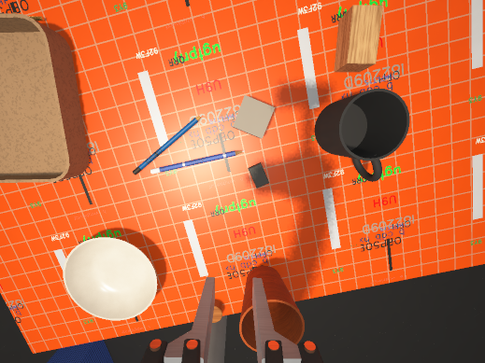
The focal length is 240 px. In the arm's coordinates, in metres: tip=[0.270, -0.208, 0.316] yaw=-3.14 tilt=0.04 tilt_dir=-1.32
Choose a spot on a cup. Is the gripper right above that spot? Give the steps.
Cup: at (278, 311)
Spot straight below the gripper: (236, 195)
Offset right in the image ≈ 0.072 m
Offset up in the image ≈ -0.180 m
Image right, in the arm's axes = (cos(yaw), sin(yaw)) = (cos(-3.14), sin(-3.14)) = (-1.000, -0.002)
Image up, in the arm's axes = (-sin(yaw), cos(yaw)) = (0.002, -1.000)
Move = offset right × image right + offset up × image up = 0.072 × (-1.000, -0.002) + (-0.180) × (0.002, -1.000) = (-0.072, 0.180) m
Target = tip + move = (0.270, -0.208) + (-0.072, 0.180) = (0.198, -0.028) m
Length of the move = √((-0.072)² + 0.180²) = 0.194 m
Lined up (within 0.02 m)? 0.194 ≥ 0.02, so no
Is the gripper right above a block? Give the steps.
Block: at (258, 174)
Spot straight below the gripper: (236, 195)
Offset right in the image ≈ 0.033 m
Offset up in the image ≈ 0.036 m
Image right, in the arm's axes = (cos(yaw), sin(yaw)) = (cos(-3.14), sin(-3.14)) = (-1.000, -0.002)
Image up, in the arm's axes = (-sin(yaw), cos(yaw)) = (0.002, -1.000)
Move = offset right × image right + offset up × image up = 0.033 × (-1.000, -0.002) + 0.036 × (0.002, -1.000) = (-0.033, -0.036) m
Target = tip + move = (0.270, -0.208) + (-0.033, -0.036) = (0.237, -0.244) m
Length of the move = √((-0.033)² + (-0.036)²) = 0.049 m
Lined up (within 0.02 m)? 0.049 ≥ 0.02, so no
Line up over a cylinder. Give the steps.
Cylinder: at (218, 311)
Spot straight below the gripper: (236, 195)
Offset right in the image ≈ -0.027 m
Offset up in the image ≈ -0.202 m
Image right, in the arm's axes = (cos(yaw), sin(yaw)) = (cos(-3.14), sin(-3.14)) = (-1.000, -0.002)
Image up, in the arm's axes = (-sin(yaw), cos(yaw)) = (0.002, -1.000)
Move = offset right × image right + offset up × image up = -0.027 × (-1.000, -0.002) + (-0.202) × (0.002, -1.000) = (0.027, 0.202) m
Target = tip + move = (0.270, -0.208) + (0.027, 0.202) = (0.297, -0.006) m
Length of the move = √(0.027² + 0.202²) = 0.204 m
Lined up before the move (within 0.02 m)? 0.204 ≥ 0.02, so no
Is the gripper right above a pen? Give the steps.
Pen: at (166, 145)
Spot straight below the gripper: (236, 195)
Offset right in the image ≈ -0.106 m
Offset up in the image ≈ 0.078 m
Image right, in the arm's axes = (cos(yaw), sin(yaw)) = (cos(-3.14), sin(-3.14)) = (-1.000, -0.002)
Image up, in the arm's axes = (-sin(yaw), cos(yaw)) = (0.002, -1.000)
Move = offset right × image right + offset up × image up = -0.106 × (-1.000, -0.002) + 0.078 × (0.002, -1.000) = (0.106, -0.078) m
Target = tip + move = (0.270, -0.208) + (0.106, -0.078) = (0.376, -0.286) m
Length of the move = √(0.106² + (-0.078)²) = 0.132 m
Lined up (within 0.02 m)? 0.132 ≥ 0.02, so no
